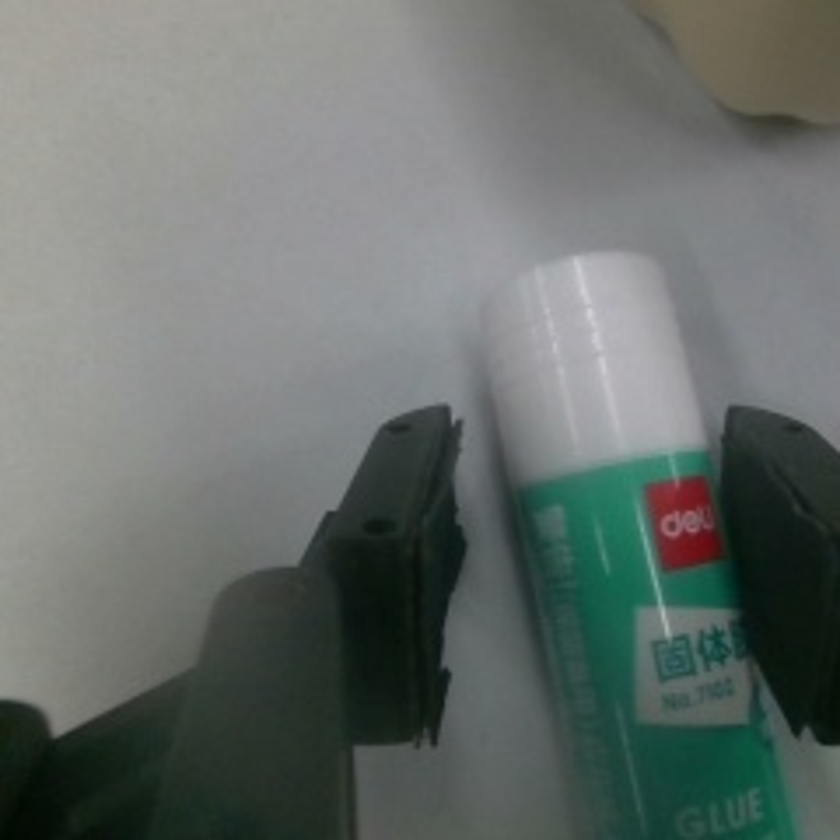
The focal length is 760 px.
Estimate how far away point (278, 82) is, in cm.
12.5
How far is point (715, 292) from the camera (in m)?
0.116
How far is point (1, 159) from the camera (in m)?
0.124
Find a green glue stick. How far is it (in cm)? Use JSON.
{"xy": [603, 526], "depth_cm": 8.6}
